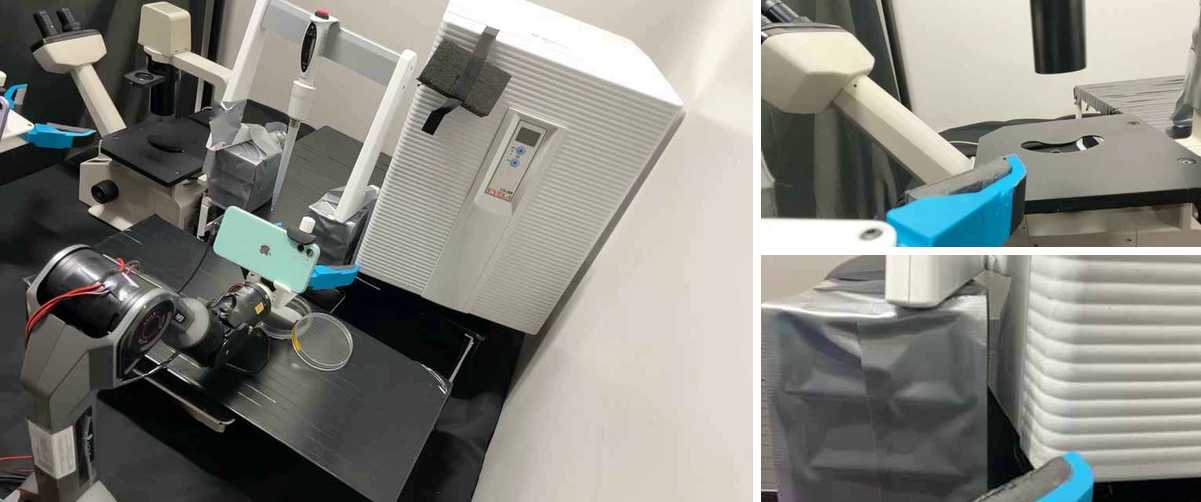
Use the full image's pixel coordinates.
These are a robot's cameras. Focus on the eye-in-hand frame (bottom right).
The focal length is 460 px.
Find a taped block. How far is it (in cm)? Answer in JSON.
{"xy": [874, 427], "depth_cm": 21.1}
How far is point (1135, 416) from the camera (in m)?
0.193
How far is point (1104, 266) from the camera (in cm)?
16.6
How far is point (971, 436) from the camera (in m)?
0.211
